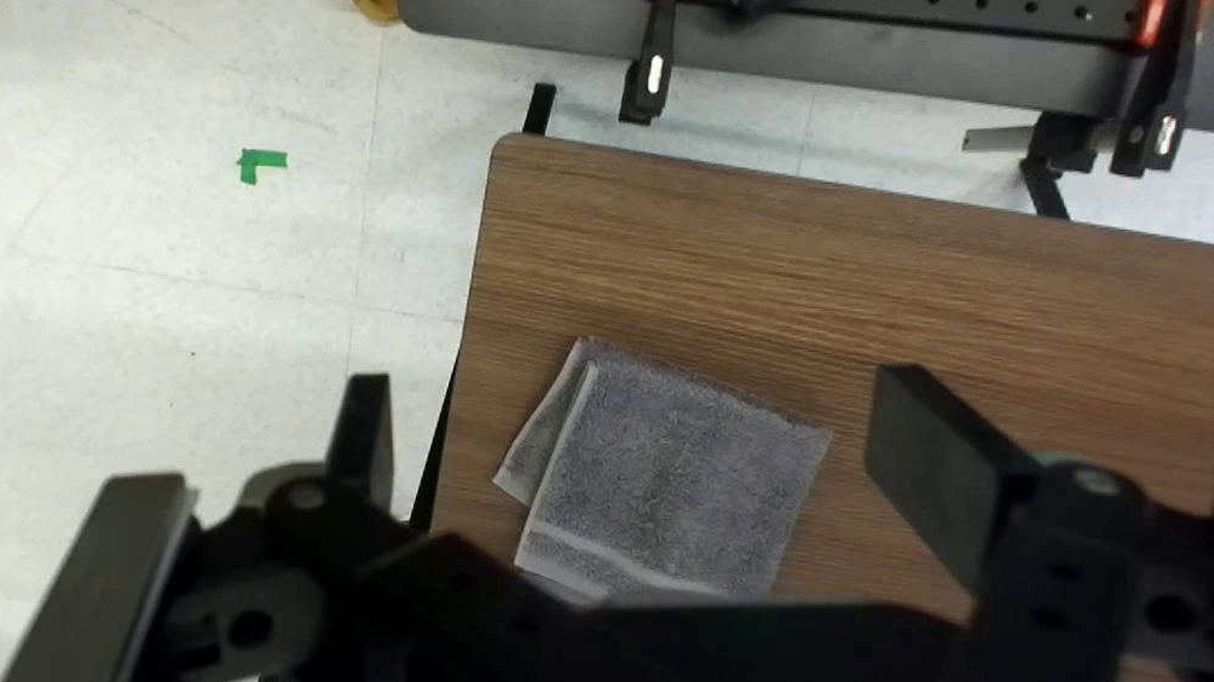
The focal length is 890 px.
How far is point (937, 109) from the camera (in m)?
1.272
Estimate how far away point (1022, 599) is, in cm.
8.6
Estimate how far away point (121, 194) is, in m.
1.485
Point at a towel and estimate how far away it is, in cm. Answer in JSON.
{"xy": [660, 470], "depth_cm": 57.7}
